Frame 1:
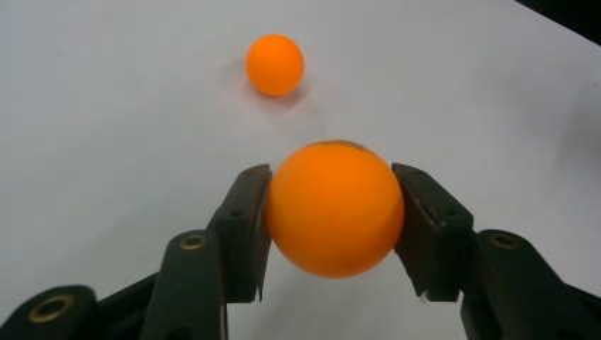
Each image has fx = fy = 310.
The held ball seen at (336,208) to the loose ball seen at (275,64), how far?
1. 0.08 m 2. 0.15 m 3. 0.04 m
2
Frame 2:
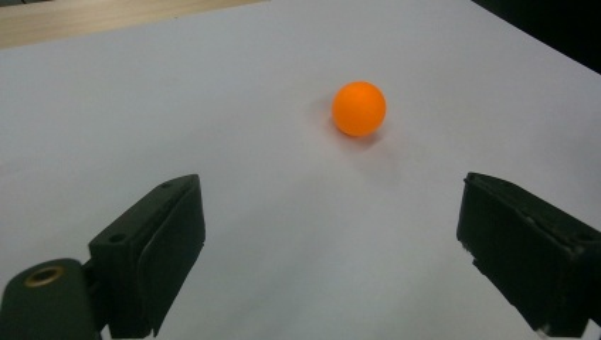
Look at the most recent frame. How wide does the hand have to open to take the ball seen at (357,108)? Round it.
0.04 m
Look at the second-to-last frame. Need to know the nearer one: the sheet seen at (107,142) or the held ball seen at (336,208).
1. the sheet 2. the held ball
2
